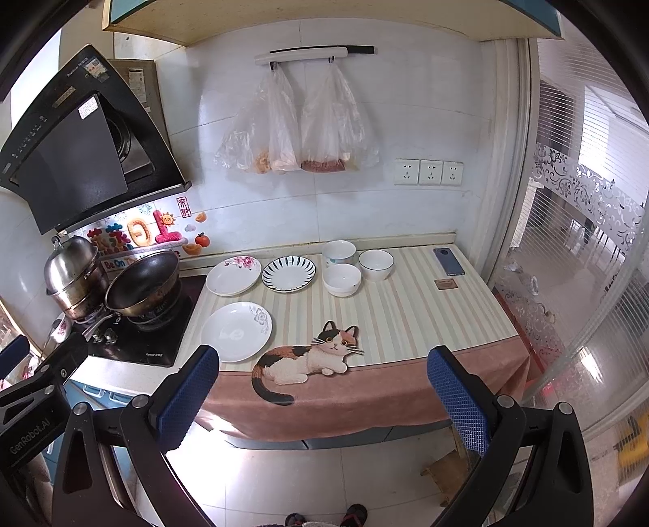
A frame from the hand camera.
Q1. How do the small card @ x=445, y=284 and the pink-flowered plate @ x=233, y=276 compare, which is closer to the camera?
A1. The small card.

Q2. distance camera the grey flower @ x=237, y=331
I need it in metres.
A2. Approx. 0.697 metres.

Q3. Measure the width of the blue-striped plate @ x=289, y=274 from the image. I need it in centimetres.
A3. Approx. 19.1 centimetres.

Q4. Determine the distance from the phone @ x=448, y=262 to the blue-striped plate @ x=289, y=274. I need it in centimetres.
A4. Approx. 59.2 centimetres.

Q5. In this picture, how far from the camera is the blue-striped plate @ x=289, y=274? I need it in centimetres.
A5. Approx. 89.0 centimetres.

